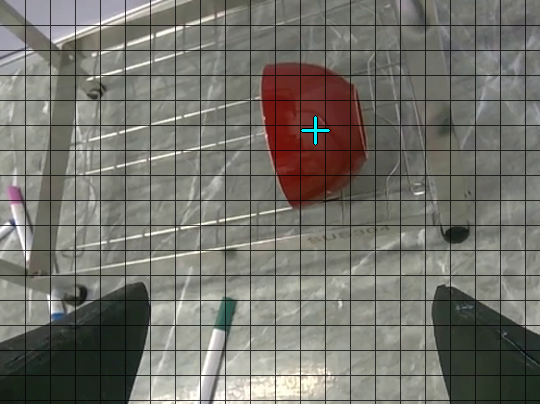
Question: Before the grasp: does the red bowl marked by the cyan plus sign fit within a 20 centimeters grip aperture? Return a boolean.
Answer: True

